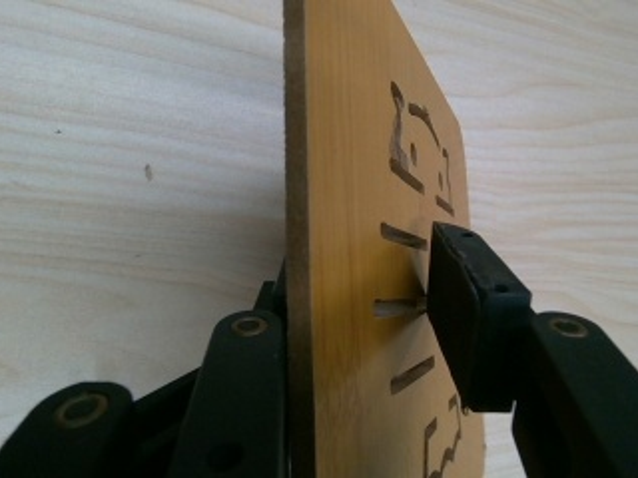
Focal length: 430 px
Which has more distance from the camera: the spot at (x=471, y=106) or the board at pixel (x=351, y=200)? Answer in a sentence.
I think the spot at (x=471, y=106).
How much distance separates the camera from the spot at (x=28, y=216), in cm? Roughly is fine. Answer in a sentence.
I'd say 14 cm.
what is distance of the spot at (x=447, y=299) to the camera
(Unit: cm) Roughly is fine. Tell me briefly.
About 9 cm.
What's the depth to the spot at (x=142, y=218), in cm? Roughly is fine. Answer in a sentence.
I'd estimate 15 cm.
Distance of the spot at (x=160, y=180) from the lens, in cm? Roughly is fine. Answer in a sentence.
Its depth is about 15 cm.
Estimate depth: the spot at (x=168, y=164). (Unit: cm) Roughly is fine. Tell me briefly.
Roughly 15 cm.
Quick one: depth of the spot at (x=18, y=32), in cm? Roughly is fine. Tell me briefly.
About 15 cm.
